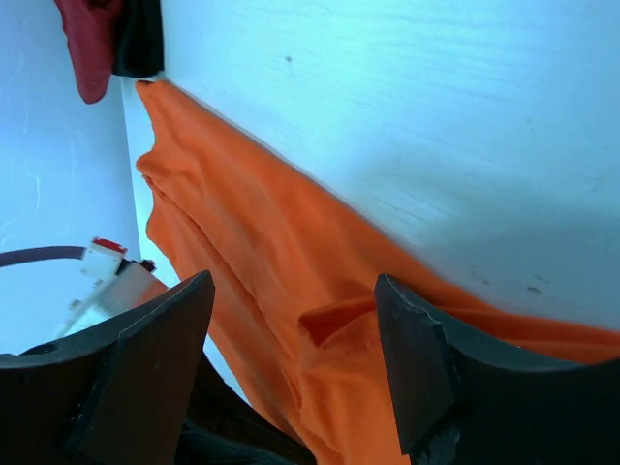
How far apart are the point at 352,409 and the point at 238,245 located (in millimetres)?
140

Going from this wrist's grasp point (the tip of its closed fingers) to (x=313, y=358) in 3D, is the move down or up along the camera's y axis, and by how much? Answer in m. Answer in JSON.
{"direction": "down", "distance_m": 0.045}

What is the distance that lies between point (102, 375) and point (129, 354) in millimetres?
11

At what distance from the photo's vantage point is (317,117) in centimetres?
17.8

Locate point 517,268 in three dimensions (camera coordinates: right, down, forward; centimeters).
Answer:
(6.1, 0.9, 11.0)

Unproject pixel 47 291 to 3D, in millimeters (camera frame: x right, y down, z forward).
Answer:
(-500, 101, 715)

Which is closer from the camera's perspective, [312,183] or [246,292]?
[312,183]

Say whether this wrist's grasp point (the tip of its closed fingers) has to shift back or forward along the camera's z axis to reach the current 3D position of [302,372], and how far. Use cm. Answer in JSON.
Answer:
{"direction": "forward", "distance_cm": 5.4}

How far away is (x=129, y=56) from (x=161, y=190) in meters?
0.132

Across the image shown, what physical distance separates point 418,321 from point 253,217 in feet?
0.557

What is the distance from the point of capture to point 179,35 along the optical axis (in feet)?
1.041

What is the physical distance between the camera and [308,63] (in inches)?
6.91

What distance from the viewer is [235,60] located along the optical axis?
0.780 feet

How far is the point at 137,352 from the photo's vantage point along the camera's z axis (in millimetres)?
83

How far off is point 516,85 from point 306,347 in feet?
0.489

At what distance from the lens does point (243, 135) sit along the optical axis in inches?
9.75

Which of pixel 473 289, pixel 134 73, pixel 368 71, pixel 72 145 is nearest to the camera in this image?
pixel 473 289

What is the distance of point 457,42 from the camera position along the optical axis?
11.2 centimetres

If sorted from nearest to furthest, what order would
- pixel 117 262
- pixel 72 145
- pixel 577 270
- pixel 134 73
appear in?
pixel 577 270 → pixel 117 262 → pixel 134 73 → pixel 72 145

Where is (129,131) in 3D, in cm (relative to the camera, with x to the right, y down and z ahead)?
(-28.7, -17.0, 59.7)

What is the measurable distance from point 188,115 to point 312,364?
22.4 cm

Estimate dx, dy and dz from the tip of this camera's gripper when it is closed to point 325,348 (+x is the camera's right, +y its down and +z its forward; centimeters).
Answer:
(1.4, 3.8, 3.8)

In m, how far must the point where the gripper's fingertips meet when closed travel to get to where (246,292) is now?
0.136

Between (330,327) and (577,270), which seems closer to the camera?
(577,270)

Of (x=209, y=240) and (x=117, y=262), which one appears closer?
(x=117, y=262)

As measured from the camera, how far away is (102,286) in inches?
6.84

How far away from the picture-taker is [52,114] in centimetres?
59.2
